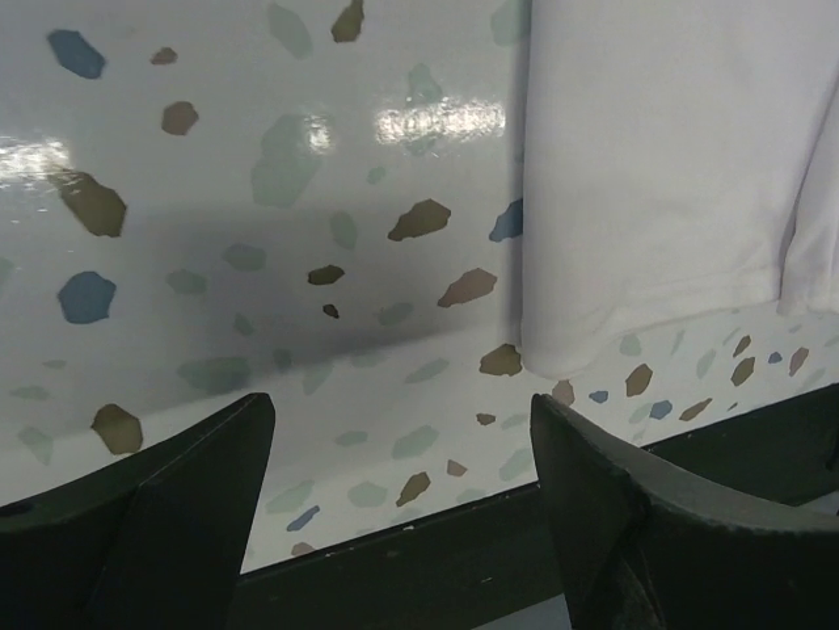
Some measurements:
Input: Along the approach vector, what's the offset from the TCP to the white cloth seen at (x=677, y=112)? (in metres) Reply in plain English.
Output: 0.072 m ahead.
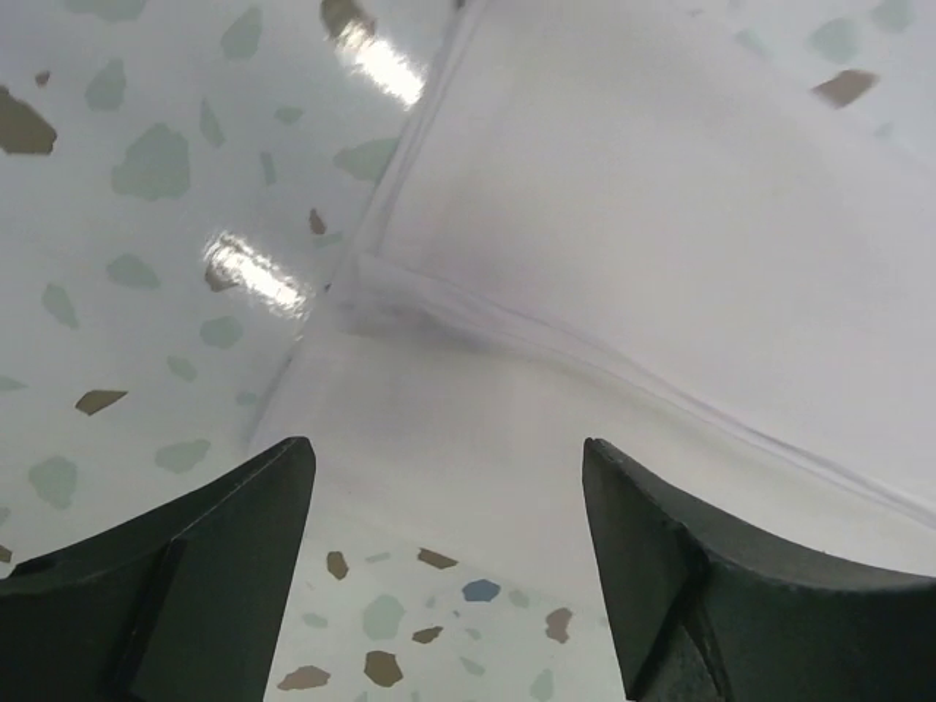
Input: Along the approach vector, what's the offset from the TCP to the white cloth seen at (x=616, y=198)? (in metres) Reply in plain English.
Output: 0.092 m ahead.
